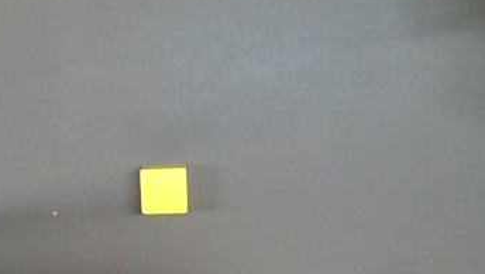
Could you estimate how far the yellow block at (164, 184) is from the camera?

58.2 centimeters

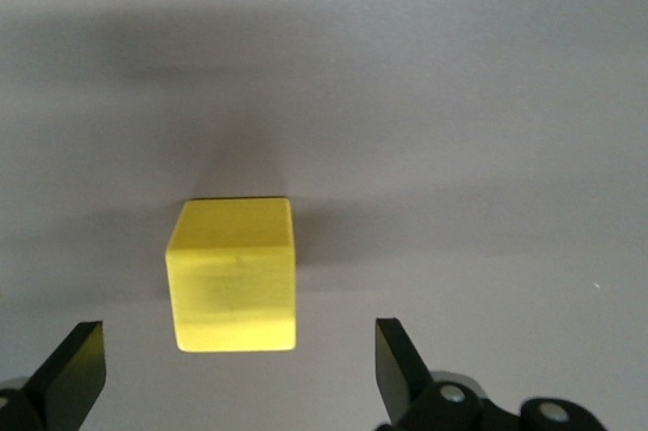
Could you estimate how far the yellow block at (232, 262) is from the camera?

17.3 centimeters

